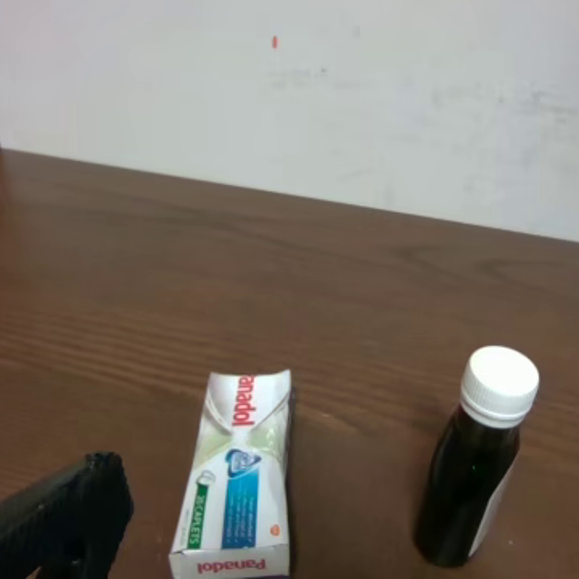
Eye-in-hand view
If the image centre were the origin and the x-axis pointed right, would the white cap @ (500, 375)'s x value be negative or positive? positive
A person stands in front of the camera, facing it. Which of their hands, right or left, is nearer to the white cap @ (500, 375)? left
